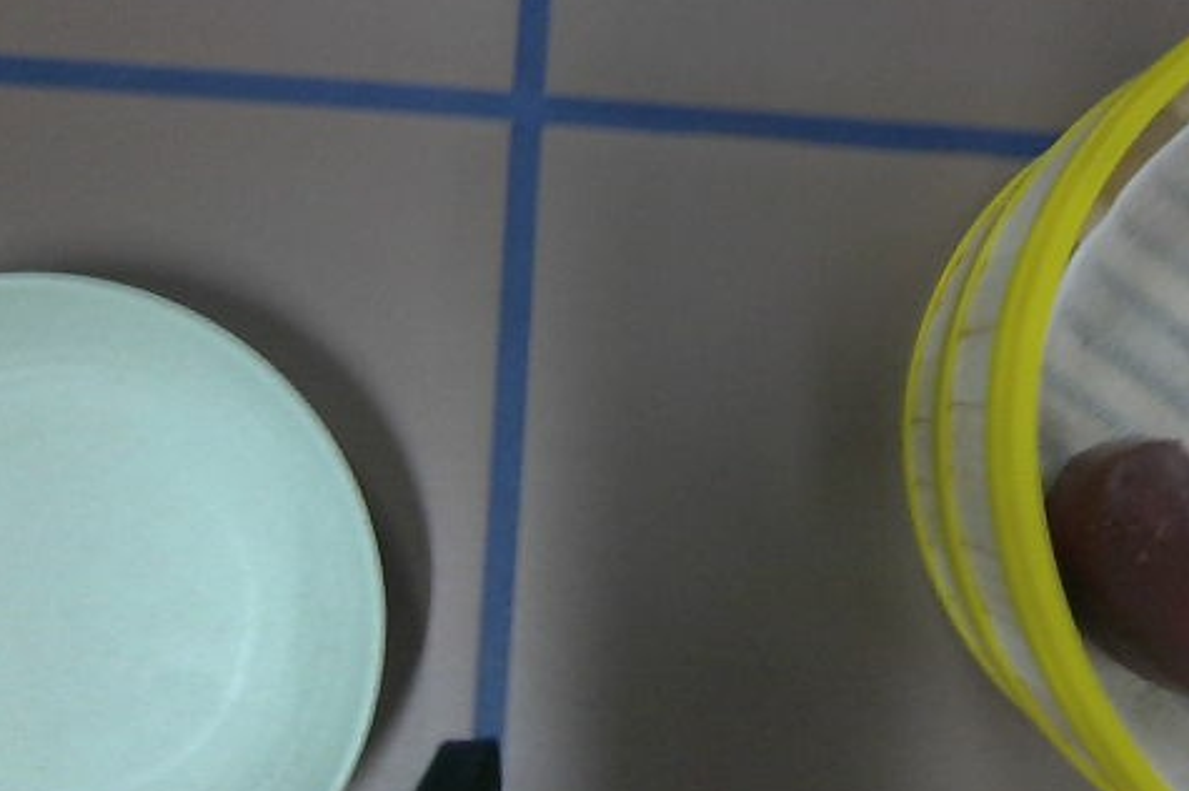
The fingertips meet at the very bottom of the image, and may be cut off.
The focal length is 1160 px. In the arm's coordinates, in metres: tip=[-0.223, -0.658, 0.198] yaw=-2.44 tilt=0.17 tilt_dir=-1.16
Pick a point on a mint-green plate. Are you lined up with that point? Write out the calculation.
Mint-green plate: pixel (168, 589)
Spot straight below the gripper: (766, 573)
Gap right in the picture ~ -0.180 m
Gap up in the picture ~ -0.001 m
Picture right, in the arm's axes = (cos(yaw), sin(yaw)) = (cos(-2.44), sin(-2.44)) = (-0.764, -0.645)
Picture up, in the arm's axes = (-sin(yaw), cos(yaw)) = (0.645, -0.764)
Move = gap right * picture right + gap up * picture up = -0.180 * (-0.764, -0.645) + (-0.001) * (0.645, -0.764) = (0.137, 0.117) m
Goal = tip + move = (-0.223, -0.658) + (0.137, 0.117) = (-0.086, -0.541) m
Length of the move = sqrt(0.137**2 + 0.117**2) = 0.180 m
Lined up (within 0.02 m)? 0.180 >= 0.02, so no
